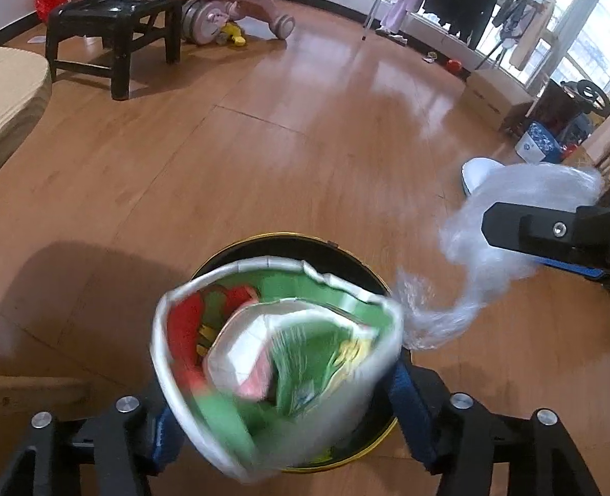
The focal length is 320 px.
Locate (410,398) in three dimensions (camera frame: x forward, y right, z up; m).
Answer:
(0.081, 0.031, -0.043)

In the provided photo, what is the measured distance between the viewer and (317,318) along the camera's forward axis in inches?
4.13

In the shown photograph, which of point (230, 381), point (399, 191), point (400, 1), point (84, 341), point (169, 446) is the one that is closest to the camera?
point (169, 446)

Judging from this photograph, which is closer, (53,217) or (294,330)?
(294,330)

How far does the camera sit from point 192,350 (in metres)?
0.090

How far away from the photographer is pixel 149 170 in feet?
2.148

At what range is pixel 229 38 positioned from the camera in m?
1.212

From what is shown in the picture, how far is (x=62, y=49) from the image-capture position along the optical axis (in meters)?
0.879

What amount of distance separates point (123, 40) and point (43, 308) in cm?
74.5

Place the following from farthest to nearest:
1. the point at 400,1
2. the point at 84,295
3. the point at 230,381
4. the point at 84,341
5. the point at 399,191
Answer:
the point at 400,1, the point at 399,191, the point at 84,295, the point at 84,341, the point at 230,381

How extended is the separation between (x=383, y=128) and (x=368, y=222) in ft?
1.795

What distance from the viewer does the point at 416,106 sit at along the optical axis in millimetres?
1431

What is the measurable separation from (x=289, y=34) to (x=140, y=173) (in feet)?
4.718

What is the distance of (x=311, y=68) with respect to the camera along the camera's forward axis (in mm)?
1270

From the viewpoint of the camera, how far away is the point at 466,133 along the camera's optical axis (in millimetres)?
1483

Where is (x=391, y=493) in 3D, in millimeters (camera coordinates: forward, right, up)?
(427, 165, -443)

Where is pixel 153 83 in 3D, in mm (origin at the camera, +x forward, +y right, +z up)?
(863, -498, 558)

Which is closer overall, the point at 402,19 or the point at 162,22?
the point at 162,22

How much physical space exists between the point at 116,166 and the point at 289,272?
27.54 inches

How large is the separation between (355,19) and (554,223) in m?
3.142

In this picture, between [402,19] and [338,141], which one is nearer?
[338,141]

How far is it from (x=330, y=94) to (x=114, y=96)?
0.806 metres

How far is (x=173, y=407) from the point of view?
67mm
